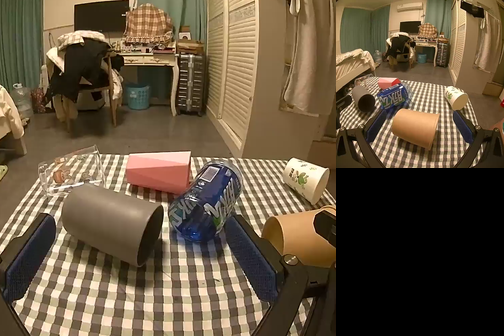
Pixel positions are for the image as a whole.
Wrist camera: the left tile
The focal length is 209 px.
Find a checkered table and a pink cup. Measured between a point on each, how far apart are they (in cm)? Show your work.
Checkered table: pixel (114, 314), depth ≈ 15.4 cm
Pink cup: pixel (158, 172), depth ≈ 30.4 cm
Difference in the image plane ≈ 13.6 cm
Depth difference = 30.4 - 15.4 = 15.0 cm
Straight-line distance = √(difference in the image plane² + depth difference²) = √(13.6² + 15.0²) = 20.2 cm
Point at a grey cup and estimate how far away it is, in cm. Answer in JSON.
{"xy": [112, 223], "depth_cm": 19.1}
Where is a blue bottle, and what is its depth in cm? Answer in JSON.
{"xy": [207, 202], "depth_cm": 21.0}
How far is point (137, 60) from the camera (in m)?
2.091
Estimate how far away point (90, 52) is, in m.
1.385
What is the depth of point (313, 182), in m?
0.255
